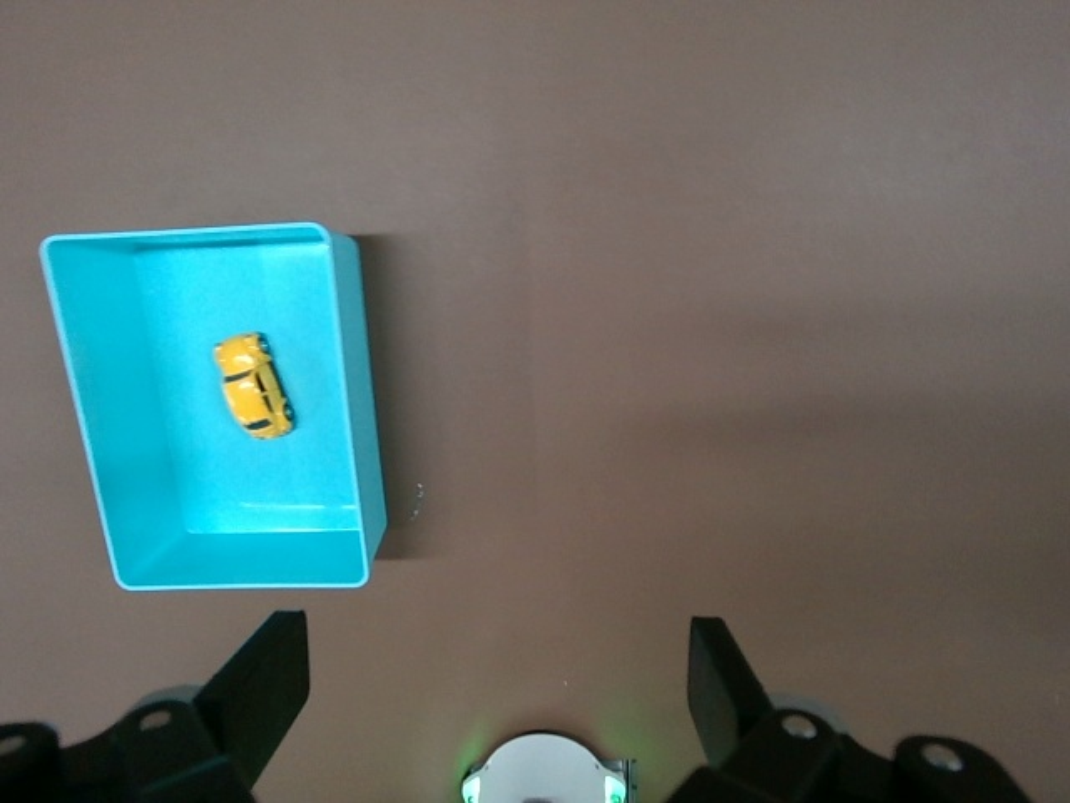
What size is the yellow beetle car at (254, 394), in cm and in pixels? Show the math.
Real size ~ 10.4 cm
Endpoints: (233, 336), (271, 437)
Size in the image = sqrt((271 - 233)**2 + (437 - 336)**2) = 108 px
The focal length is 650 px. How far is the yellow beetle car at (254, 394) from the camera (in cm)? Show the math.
Distance from the camera = focal length * real size / size in the image = 650 * 10.4 / 108 = 62.6 cm
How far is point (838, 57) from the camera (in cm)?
56.2
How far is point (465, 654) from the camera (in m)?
0.720
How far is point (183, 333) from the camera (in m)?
0.641
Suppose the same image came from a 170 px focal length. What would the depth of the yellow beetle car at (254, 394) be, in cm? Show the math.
Distance from the camera = focal length * real size / size in the image = 170 * 10.4 / 108 = 16.4 cm
